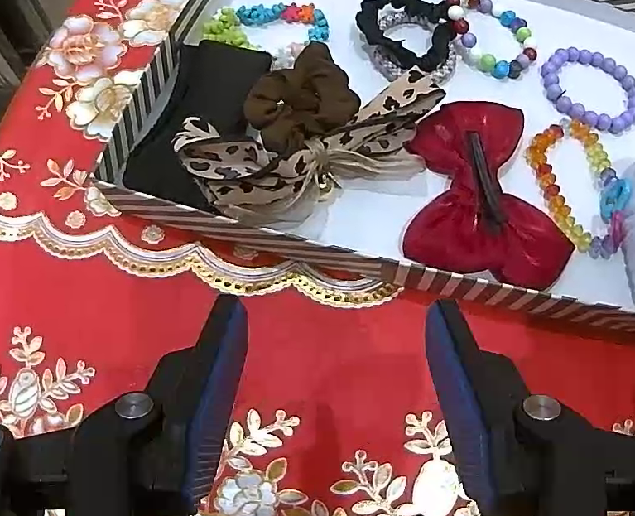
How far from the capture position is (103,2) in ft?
1.044

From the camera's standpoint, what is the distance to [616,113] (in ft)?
0.876

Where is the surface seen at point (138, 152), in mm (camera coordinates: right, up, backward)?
(-87, 49, -233)

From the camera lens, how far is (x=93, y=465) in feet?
0.225

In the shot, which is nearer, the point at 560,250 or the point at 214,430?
the point at 214,430

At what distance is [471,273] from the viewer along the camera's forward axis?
0.760 feet

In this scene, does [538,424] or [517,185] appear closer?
[538,424]

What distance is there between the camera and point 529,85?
0.277 metres

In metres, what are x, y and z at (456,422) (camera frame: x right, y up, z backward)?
(0.027, -0.033, -0.095)

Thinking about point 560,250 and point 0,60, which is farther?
point 0,60

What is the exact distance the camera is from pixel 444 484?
20.8cm

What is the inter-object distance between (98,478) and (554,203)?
24.4cm

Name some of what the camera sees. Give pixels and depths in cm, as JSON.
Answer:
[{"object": "brown scrunchie", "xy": [295, 100], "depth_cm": 23.1}, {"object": "leopard-print bow", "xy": [281, 154], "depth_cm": 22.0}]

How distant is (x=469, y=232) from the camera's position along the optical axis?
0.764ft

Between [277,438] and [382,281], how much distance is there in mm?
87

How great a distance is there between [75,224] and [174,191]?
0.257 feet

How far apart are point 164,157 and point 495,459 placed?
0.663 feet

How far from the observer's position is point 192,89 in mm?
246
